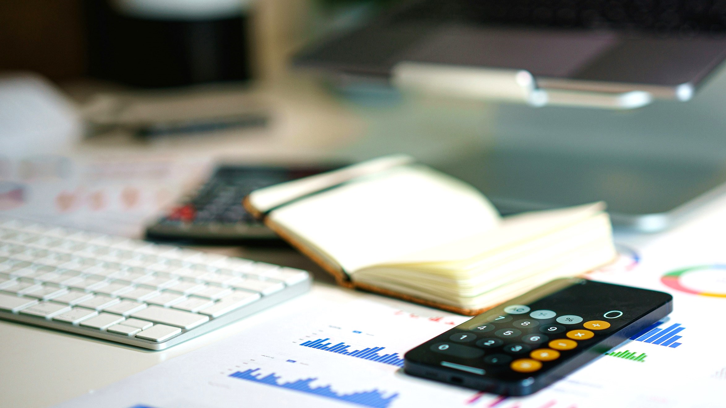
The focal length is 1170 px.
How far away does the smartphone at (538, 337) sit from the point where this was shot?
Looks like 63 centimetres.
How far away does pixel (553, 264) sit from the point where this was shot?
Looks like 74 centimetres.
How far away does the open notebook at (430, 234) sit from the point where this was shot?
Looks like 79 centimetres.
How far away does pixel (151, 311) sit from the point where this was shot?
Looks like 68 centimetres.
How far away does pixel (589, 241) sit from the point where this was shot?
Looks like 76 centimetres.
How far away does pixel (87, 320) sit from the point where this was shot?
Looks like 67 centimetres.
